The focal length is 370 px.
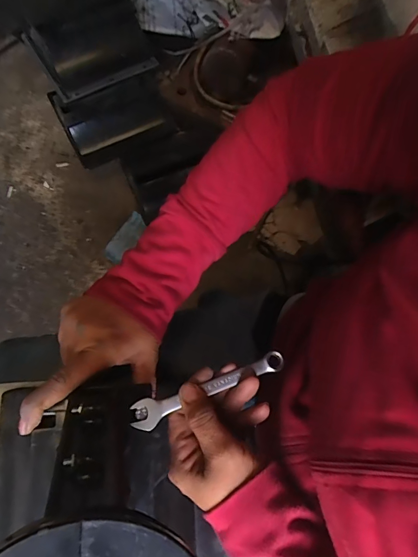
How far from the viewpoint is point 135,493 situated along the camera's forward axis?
0.270m

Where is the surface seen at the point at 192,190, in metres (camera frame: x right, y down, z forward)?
(-0.015, -0.082, 0.342)

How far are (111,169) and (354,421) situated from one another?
849 millimetres

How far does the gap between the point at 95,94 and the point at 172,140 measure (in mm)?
198

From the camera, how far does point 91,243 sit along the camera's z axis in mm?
890

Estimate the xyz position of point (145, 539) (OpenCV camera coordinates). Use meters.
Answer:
(-0.025, 0.102, 0.144)

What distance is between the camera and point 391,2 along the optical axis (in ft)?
1.486

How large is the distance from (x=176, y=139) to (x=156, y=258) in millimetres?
655

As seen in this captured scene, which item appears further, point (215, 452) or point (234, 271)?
point (234, 271)

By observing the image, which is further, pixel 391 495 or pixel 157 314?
pixel 157 314

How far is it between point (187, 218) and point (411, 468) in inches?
9.50

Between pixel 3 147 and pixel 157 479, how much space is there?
0.963 metres

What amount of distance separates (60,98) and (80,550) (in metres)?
0.904

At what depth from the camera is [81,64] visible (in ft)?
2.701

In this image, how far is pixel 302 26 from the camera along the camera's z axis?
0.719 m

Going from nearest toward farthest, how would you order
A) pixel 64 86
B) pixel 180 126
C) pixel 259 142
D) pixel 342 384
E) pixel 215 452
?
1. pixel 342 384
2. pixel 215 452
3. pixel 259 142
4. pixel 64 86
5. pixel 180 126

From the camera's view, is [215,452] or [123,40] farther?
[123,40]

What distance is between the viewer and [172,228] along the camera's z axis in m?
0.335

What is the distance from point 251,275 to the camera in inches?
33.86

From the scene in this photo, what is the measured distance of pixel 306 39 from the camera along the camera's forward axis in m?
0.722

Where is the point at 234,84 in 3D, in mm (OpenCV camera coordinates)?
(62, -476, 900)

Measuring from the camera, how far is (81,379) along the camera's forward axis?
27.7 centimetres

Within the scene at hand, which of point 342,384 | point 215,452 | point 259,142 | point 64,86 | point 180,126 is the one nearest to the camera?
point 342,384
